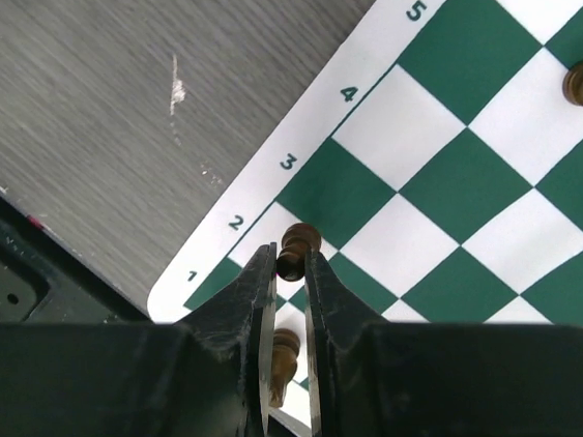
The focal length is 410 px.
Q1. Can you tell me whether the point at (410, 303) or the point at (424, 10) is closer to the camera?
A1. the point at (424, 10)

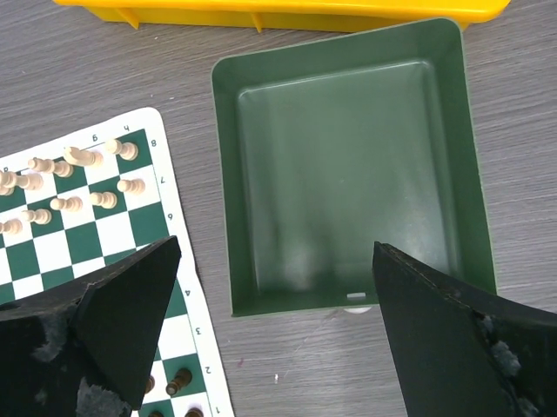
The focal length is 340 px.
Q2. Can you tell me whether the point at (498, 315) or the point at (465, 36) is closer to the camera?
A2. the point at (498, 315)

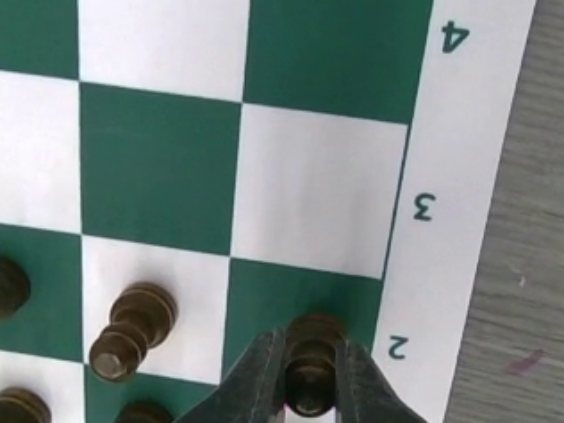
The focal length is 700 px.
Q3. Can you tell me whether the point at (504, 132) or the point at (34, 297) is closer to the camera?
A3. the point at (504, 132)

